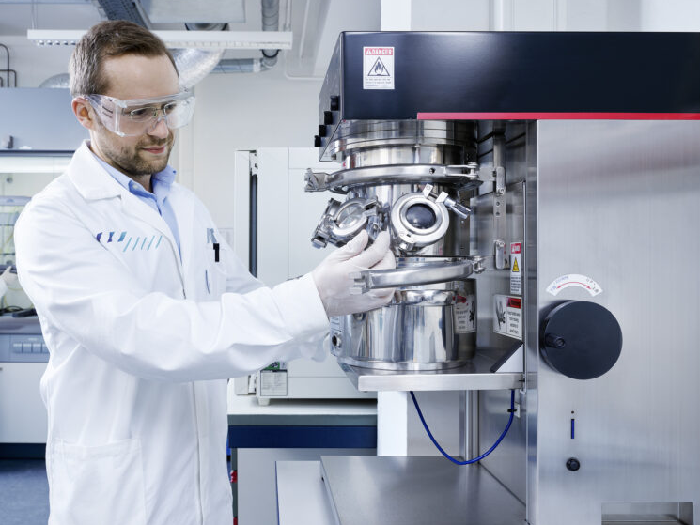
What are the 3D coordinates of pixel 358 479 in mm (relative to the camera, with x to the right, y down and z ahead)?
(14, 385, 1078)

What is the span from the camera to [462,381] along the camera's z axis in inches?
35.8

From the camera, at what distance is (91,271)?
91cm

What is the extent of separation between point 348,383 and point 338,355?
0.89m

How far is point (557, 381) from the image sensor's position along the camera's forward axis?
887mm

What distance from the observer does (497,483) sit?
1088 mm

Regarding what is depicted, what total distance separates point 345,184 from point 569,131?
342 millimetres

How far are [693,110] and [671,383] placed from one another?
40 cm

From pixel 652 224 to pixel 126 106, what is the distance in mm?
850

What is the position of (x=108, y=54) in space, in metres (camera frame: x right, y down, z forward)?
(-0.42, -0.36, 1.03)

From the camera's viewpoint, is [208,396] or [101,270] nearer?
[101,270]

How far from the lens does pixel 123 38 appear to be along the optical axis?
1.04 m

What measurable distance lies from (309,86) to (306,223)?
3.38 m

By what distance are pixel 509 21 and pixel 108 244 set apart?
889mm

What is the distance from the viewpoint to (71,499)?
1024 millimetres

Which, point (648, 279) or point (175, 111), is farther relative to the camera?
point (175, 111)

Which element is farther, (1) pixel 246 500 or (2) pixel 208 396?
(1) pixel 246 500

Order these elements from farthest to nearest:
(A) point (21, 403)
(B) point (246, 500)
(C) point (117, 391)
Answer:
1. (A) point (21, 403)
2. (B) point (246, 500)
3. (C) point (117, 391)

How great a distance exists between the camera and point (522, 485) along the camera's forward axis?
3.26 feet

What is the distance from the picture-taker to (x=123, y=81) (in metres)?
1.03

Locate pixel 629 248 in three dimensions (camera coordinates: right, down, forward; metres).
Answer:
(0.40, -0.02, 0.90)

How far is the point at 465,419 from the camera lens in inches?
46.6

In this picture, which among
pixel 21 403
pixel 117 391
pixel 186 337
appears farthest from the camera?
pixel 21 403
